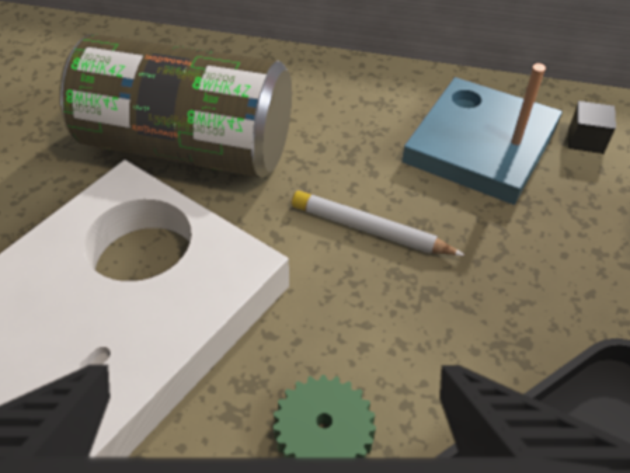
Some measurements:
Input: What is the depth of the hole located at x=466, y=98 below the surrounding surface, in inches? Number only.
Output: 0.3
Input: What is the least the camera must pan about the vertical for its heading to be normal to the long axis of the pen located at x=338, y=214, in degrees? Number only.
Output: 24
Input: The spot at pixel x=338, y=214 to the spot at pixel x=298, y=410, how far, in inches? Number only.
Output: 4.7
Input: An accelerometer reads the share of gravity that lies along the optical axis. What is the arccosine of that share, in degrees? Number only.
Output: 40
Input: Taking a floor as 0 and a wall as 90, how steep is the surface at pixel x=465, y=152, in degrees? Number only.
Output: 0
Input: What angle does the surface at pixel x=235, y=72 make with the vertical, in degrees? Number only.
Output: 84
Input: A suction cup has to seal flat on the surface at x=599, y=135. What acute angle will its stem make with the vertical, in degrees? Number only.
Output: 90
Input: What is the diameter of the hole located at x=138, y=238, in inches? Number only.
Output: 2.2
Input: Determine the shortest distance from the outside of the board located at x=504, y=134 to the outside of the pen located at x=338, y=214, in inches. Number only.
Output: 1.9
